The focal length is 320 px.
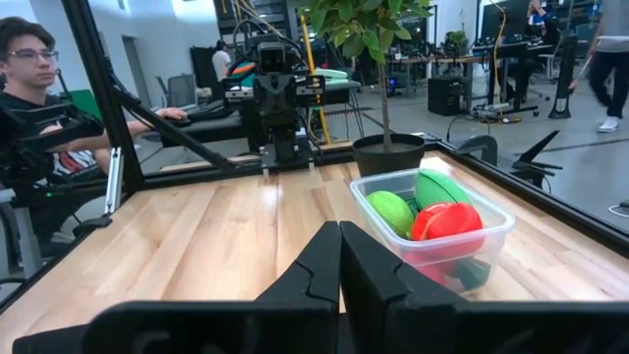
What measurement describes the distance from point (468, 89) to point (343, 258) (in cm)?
445.5

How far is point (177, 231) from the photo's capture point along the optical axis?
53.0 centimetres

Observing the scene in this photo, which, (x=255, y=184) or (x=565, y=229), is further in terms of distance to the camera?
(x=255, y=184)

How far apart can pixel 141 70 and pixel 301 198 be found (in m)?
4.647

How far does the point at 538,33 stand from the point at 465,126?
133.6 cm

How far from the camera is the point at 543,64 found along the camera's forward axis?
400.7 centimetres

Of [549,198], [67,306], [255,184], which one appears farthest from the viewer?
[255,184]

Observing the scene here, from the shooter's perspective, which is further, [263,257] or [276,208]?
[276,208]

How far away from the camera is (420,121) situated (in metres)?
3.922

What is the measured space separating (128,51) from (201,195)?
178.26 inches

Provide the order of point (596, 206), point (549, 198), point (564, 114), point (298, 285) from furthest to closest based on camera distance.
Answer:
point (564, 114) → point (596, 206) → point (549, 198) → point (298, 285)

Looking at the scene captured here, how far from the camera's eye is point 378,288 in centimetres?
6.4

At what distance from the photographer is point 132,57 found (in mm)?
4243

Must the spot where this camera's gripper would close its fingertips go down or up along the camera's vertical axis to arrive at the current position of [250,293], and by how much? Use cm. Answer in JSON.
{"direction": "down", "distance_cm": 11.2}

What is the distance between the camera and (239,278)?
1.287 feet

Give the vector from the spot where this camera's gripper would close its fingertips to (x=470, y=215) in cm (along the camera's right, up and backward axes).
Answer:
(13.6, -1.5, -18.7)

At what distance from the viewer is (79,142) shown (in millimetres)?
989

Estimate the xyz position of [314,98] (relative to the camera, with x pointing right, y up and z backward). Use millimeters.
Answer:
(3, 150, -596)

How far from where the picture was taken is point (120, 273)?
16.95 inches

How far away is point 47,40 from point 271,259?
1.379 metres

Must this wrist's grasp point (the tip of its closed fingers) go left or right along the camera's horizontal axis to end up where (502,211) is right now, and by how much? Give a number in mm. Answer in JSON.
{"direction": "right", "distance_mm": 169}

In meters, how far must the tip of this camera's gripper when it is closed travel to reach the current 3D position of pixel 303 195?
0.504

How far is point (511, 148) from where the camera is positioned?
9.472 ft

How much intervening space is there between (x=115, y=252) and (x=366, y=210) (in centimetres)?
39.5

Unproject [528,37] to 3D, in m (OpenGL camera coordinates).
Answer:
(2.481, 1.634, -3.647)

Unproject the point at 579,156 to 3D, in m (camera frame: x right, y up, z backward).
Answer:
(2.277, 0.195, -2.704)

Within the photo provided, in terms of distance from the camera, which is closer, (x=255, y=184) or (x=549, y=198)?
(x=549, y=198)
